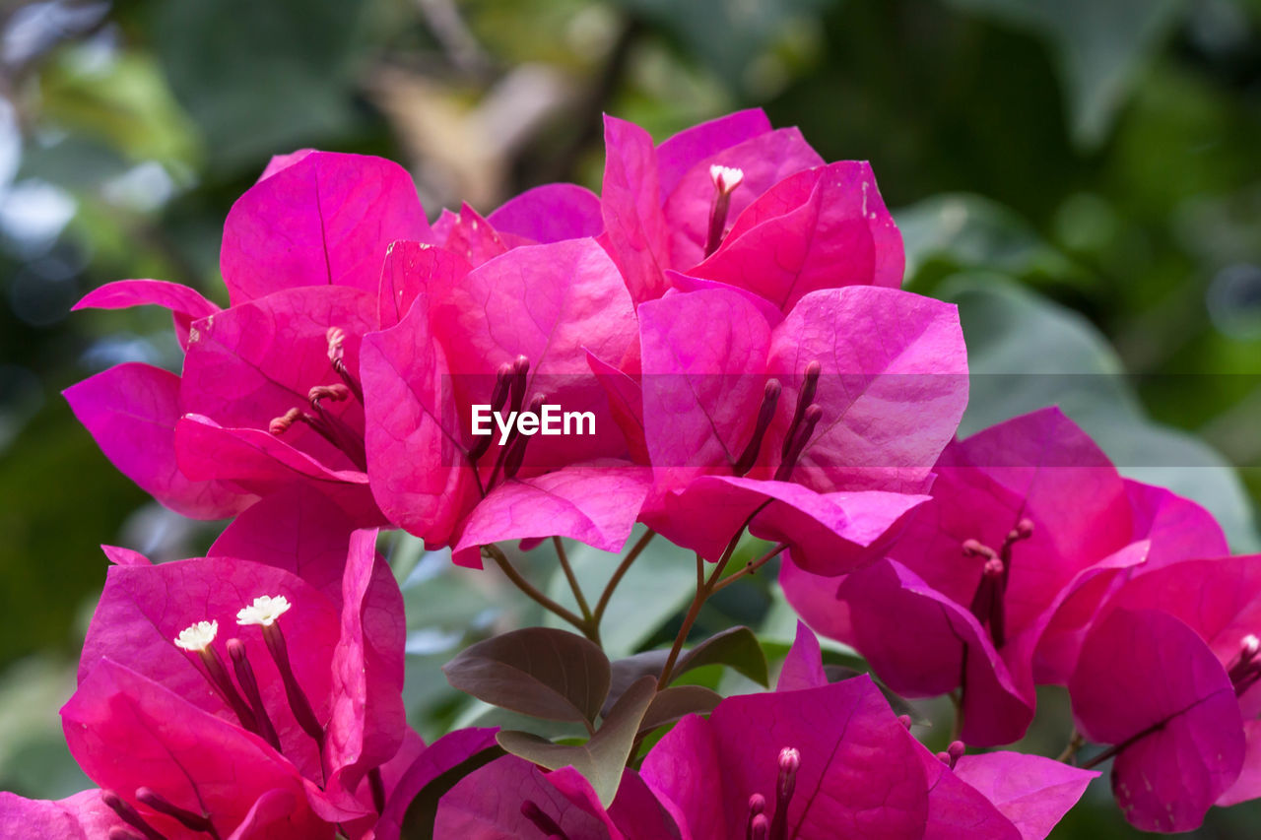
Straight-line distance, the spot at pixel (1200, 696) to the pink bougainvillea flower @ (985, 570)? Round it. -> Approximately 3cm.
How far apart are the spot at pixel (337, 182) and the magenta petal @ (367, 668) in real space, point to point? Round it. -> Approximately 6cm.
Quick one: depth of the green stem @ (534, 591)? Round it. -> Approximately 20cm.
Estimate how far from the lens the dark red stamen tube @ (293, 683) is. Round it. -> Approximately 19cm.
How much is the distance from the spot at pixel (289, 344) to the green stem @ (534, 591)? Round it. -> Approximately 4cm.
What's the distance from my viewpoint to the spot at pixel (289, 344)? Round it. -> Approximately 20cm.
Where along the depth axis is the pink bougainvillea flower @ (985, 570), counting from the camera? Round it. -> Approximately 21cm.
